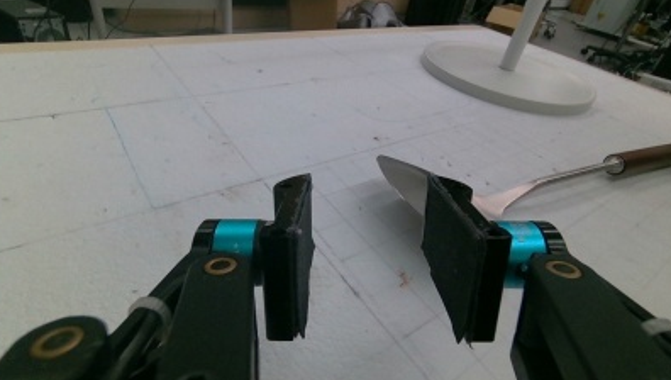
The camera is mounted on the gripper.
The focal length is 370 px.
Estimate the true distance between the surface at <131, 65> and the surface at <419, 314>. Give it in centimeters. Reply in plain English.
The straight-line distance between the surface at <131, 65> and the surface at <419, 314> is 33.1 centimeters.

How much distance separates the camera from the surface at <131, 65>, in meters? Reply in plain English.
The range from the camera to the surface at <131, 65> is 0.335 meters.

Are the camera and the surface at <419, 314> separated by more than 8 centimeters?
Yes

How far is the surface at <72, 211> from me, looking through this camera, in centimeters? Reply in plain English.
The distance from the camera to the surface at <72, 211> is 18.3 centimeters.

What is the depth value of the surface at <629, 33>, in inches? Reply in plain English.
Relative to the camera, the surface at <629, 33> sits at a depth of 139.7 inches.

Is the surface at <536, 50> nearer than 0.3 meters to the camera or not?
No

